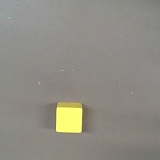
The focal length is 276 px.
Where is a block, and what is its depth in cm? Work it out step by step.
Location: (68, 118)
Opposite edges: (55, 118), (82, 118)
Size in pixels = 82 - 55 = 27 px
Real size ≈ 5.2 cm
Distance = focal length × real size / size in pixels = 276 × 5.2 / 27 = 53.2 cm
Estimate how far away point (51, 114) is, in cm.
58.1
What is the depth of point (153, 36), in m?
0.558
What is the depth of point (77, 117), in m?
0.530
